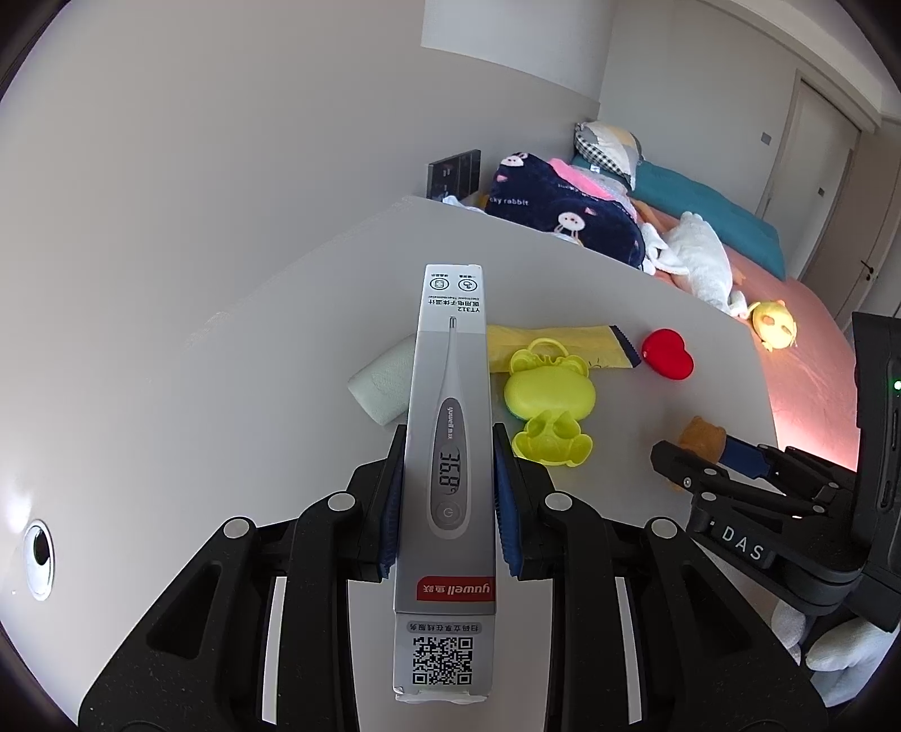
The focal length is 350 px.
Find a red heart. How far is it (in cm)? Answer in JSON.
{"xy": [664, 352], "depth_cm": 23.8}
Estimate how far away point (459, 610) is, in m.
0.075
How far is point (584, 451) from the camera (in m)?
0.182
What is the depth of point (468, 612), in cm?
7.4
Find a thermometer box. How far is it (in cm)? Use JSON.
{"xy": [445, 545], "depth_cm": 8.6}
